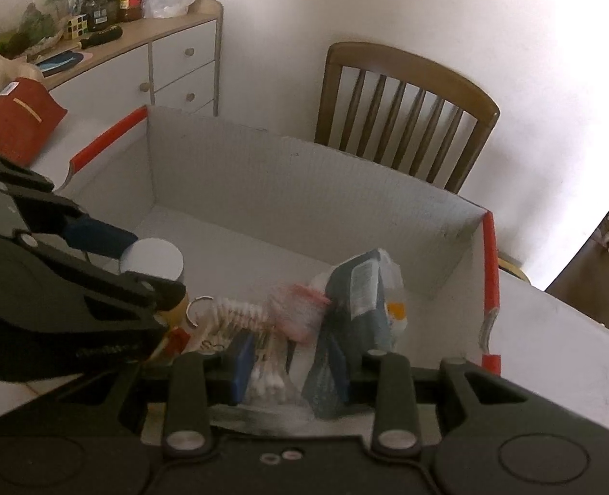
Between the point at (77, 327) and the point at (85, 437), the one lying at greater depth is the point at (77, 327).
The point at (452, 90) lies at roughly 75.7cm from the camera.
The point at (260, 48) appears at a camera distance of 90.2cm.
In camera coordinates, the point at (132, 81) has a depth of 65.1cm.
As the crow flies, the point at (260, 48) to the point at (132, 81) is 40.6cm.
The 3D distance between the point at (480, 107) and the point at (238, 298) comes to 74.5cm.
distance from the point at (85, 437) to the point at (452, 90) is roughly 91.2cm
The estimated depth of the point at (480, 107) from the camera is 72.4cm.
